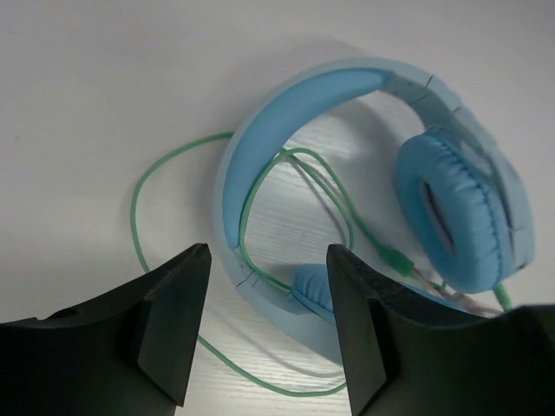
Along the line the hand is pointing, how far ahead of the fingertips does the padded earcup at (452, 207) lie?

4.7 cm

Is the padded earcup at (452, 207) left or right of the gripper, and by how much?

10.8 cm to the right

